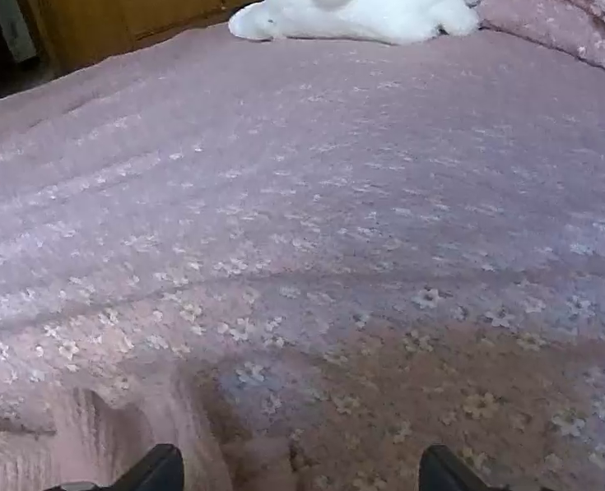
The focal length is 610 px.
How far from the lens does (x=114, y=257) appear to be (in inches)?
15.52

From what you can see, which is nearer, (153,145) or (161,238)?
(161,238)

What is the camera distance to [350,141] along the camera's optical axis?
0.466 m

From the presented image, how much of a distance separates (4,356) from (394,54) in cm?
53.5

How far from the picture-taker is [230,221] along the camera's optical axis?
0.394m

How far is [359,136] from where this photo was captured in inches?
18.51

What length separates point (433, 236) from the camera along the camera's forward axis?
0.324 m

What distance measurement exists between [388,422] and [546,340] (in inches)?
2.95

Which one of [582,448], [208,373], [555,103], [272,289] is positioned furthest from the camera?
[555,103]

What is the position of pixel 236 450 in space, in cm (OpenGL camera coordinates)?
(-2.5, -7.6, -22.2)

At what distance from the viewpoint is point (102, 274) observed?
0.375 meters

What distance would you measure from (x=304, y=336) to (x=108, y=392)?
9.6 centimetres

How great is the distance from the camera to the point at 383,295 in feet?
0.940

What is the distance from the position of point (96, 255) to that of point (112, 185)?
13.0cm

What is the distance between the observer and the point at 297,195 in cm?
40.3

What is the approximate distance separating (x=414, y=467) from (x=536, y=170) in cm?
23.3

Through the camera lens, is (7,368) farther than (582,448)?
Yes

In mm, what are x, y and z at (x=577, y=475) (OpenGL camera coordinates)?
(92, -74, -179)

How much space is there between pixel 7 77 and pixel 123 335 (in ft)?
10.931

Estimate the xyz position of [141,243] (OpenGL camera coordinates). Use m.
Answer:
(-0.107, 0.002, -0.400)

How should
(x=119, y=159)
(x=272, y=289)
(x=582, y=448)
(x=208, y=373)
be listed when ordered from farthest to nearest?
(x=119, y=159) → (x=272, y=289) → (x=208, y=373) → (x=582, y=448)

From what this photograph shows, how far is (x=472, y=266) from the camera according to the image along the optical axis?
292 millimetres

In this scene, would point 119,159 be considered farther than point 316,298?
Yes
